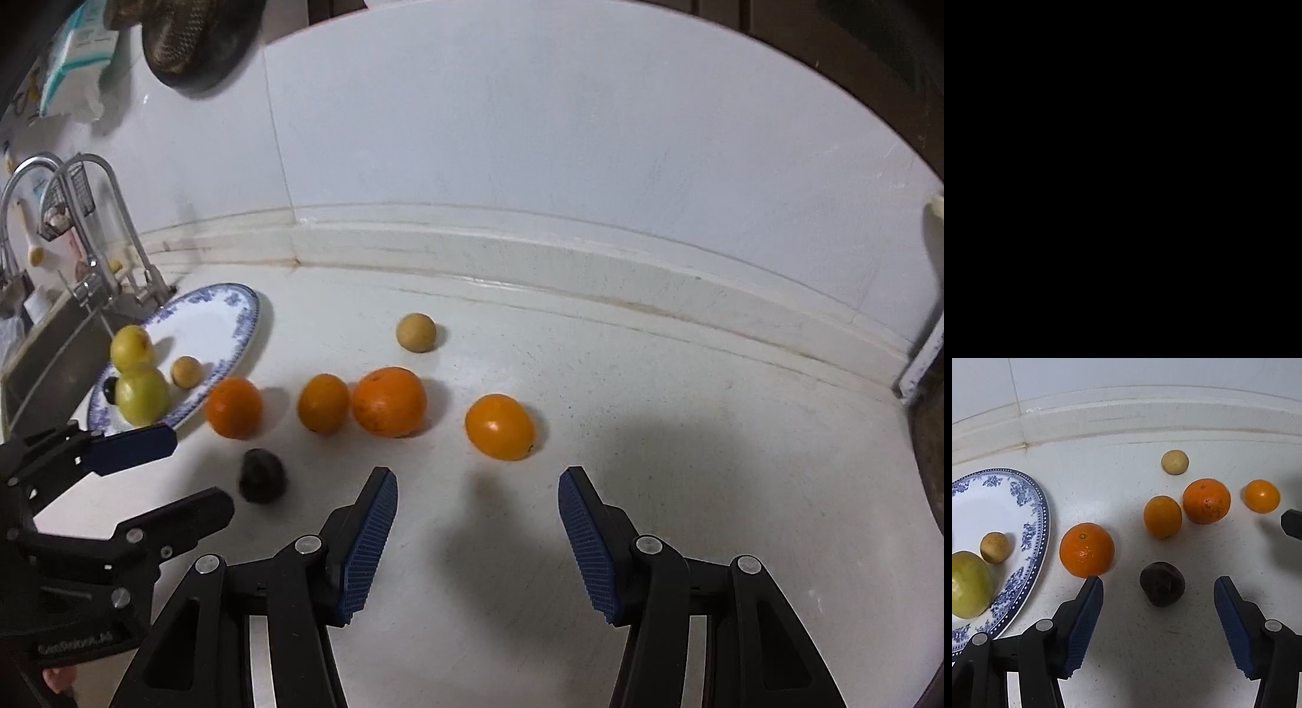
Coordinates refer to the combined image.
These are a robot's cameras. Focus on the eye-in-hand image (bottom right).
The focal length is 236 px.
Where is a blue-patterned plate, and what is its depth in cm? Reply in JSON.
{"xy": [970, 506], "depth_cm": 19.6}
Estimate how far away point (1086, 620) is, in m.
0.088
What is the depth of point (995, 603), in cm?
13.3
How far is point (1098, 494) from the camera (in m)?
0.222
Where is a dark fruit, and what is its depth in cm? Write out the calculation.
Location: (1162, 584)
Edge pixels: (1152, 563), (1173, 603)
Span in the image = √((1173 − 1152)² + (603 − 563)²) = 45 px
Real span ≈ 3.0 cm
Depth = focal length × real span / span in the image = 236 × 3.0 / 45 = 15.7 cm
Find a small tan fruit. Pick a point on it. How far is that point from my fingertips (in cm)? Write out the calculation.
Where the fingertips would meet: at (1158, 581), depth ≈ 13.1 cm
Small tan fruit: at (1174, 462), depth ≈ 23.1 cm
Forward = object depth − fingertip depth = 23.1 − 13.1 = 10.0 cm
Right of the fingertips ≈ 1.7 cm
Down from the fingertips ≈ -9.3 cm
Total distance = √(forward² + right² + down²) = √(10.0² + 1.7² + (-9.3)²) = 13.8 cm
